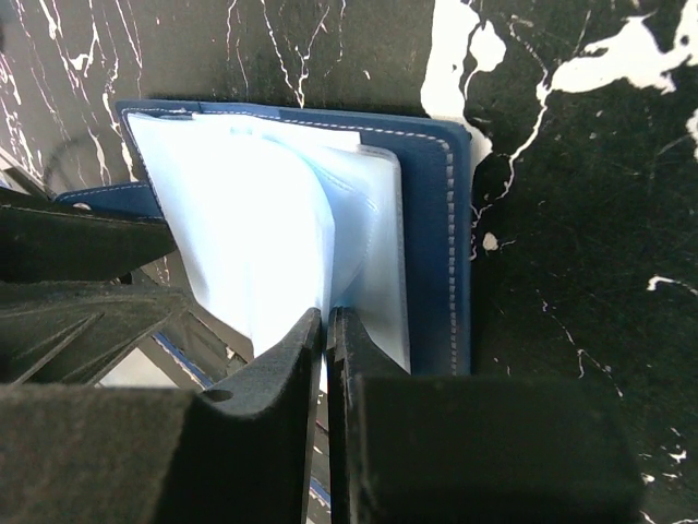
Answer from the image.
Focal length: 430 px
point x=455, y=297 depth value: 0.114 m.
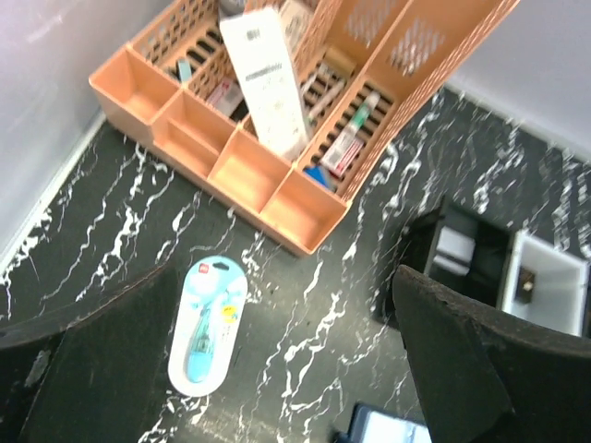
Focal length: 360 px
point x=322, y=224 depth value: 0.502 m.
